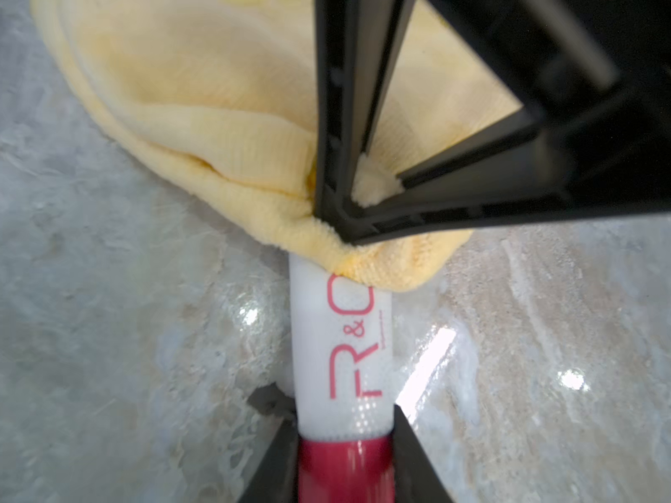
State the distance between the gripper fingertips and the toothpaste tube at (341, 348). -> About 3.1cm.
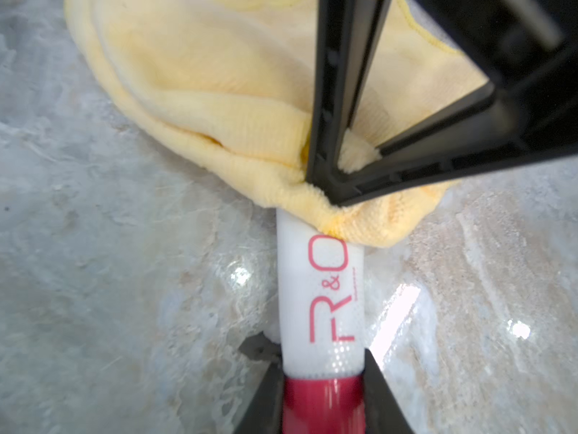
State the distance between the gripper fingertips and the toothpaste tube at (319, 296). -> About 3.1cm.
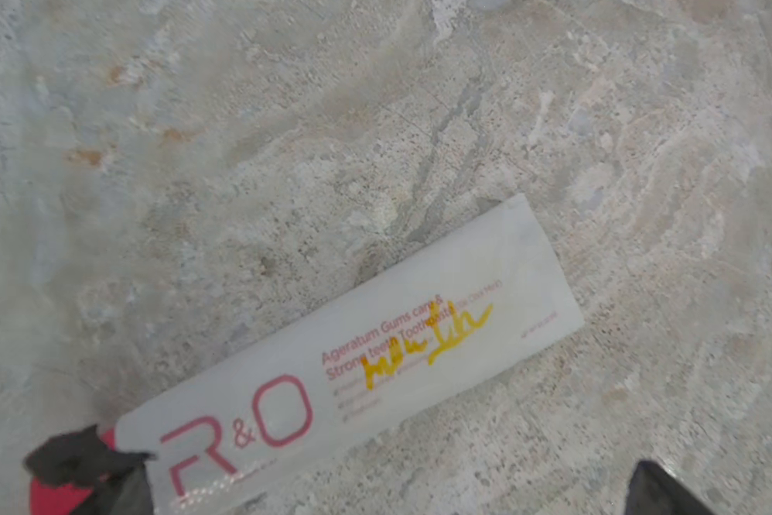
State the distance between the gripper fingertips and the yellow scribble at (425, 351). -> About 6.0cm.
